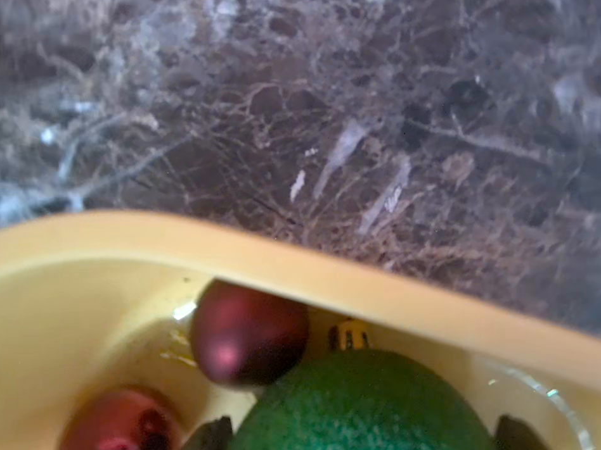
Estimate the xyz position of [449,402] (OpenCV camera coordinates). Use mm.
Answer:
(26, 28, 71)

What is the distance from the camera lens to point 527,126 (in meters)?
0.11

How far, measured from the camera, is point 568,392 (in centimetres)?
10.7

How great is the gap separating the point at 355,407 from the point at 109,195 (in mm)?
95

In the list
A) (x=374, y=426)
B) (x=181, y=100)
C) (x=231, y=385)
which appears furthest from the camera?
(x=181, y=100)

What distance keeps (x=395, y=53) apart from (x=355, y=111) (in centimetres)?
1.9

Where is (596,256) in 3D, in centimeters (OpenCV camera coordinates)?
(8.2, 0.8, 10.8)

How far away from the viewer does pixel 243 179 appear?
0.407 feet

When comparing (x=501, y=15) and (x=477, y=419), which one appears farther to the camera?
(x=501, y=15)

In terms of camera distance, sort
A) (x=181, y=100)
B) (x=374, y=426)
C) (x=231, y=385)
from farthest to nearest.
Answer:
(x=181, y=100)
(x=231, y=385)
(x=374, y=426)

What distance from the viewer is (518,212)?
0.11 m

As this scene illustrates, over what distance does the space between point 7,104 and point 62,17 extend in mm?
28

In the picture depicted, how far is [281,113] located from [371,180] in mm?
31

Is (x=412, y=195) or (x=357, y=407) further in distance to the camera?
(x=412, y=195)

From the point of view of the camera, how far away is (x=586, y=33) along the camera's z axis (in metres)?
0.11

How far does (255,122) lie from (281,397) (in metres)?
0.07

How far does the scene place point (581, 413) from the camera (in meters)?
0.11

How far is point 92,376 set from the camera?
0.12m

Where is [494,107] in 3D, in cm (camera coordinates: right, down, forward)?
(5.5, -3.1, 11.2)

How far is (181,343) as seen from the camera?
0.12 meters

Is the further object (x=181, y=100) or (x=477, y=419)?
(x=181, y=100)

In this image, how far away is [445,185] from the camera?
0.376ft
